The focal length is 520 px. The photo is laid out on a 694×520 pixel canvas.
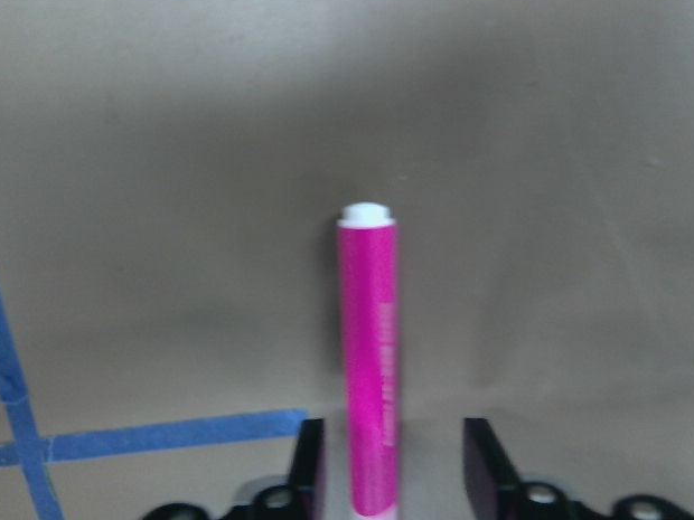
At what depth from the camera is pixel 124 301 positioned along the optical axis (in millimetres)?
174

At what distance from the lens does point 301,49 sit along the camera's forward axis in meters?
0.153

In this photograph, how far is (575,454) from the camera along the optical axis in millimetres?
168

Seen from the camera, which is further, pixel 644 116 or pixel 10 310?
pixel 10 310

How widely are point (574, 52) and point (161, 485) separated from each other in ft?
0.641

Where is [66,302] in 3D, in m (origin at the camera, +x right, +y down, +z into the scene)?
(-0.095, 0.014, 0.176)

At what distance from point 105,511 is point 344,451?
93mm

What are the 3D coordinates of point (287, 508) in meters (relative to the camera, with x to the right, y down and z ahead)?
(-0.012, 0.052, 0.108)

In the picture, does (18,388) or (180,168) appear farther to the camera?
(18,388)

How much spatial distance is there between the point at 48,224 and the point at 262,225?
2.83 inches

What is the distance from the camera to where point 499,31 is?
14.7cm

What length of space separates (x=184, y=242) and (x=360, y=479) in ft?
0.319

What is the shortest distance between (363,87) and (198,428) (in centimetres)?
12.6

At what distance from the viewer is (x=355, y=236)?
0.498 ft

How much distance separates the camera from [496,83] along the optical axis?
0.490 feet

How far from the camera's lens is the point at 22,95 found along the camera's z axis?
0.540ft

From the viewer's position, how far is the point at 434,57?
0.492ft

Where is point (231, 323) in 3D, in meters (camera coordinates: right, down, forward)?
(-0.038, 0.021, 0.172)

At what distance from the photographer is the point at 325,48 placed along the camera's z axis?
0.501 ft

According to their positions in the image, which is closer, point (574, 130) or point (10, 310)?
point (574, 130)

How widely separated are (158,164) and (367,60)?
7.2 centimetres
